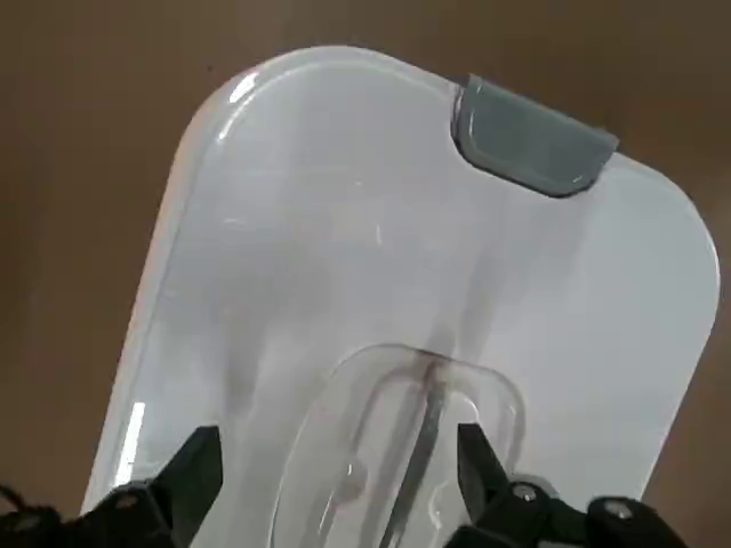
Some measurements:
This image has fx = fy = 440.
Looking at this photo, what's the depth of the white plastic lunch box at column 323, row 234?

The distance from the camera to the white plastic lunch box at column 323, row 234 comes out to 16 centimeters.

